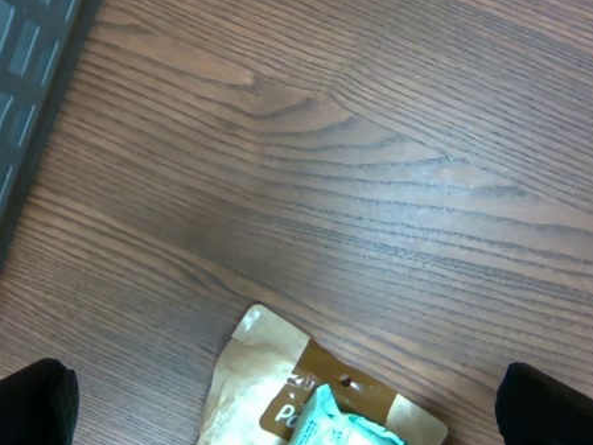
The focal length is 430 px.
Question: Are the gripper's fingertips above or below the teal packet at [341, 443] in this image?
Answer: above

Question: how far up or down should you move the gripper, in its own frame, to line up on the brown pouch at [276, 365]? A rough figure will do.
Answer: down by 12 centimeters

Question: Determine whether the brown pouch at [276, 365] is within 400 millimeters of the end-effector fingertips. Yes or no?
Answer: yes

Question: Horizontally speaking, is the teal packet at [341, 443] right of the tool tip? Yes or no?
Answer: yes

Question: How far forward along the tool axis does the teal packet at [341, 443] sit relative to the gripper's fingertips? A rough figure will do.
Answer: around 10 centimeters

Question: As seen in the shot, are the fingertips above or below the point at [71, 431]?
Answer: above

